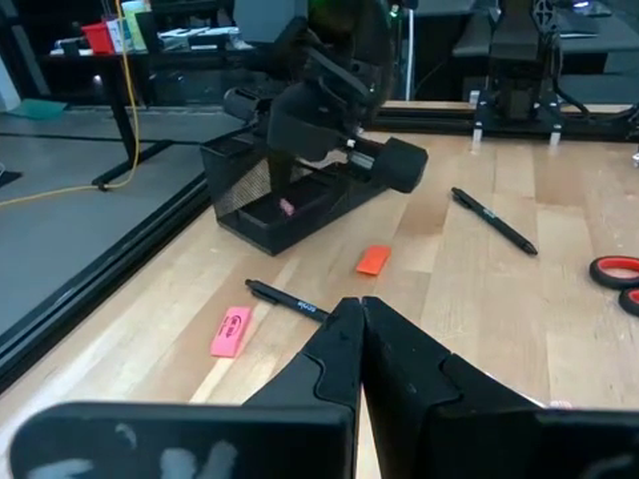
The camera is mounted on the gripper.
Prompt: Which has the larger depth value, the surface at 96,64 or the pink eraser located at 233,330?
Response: surface at 96,64

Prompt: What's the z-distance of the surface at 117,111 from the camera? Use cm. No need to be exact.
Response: 266

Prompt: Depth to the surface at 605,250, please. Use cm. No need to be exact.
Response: 41

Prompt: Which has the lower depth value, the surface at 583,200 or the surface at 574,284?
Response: surface at 574,284

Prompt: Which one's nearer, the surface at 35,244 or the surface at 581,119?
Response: surface at 581,119

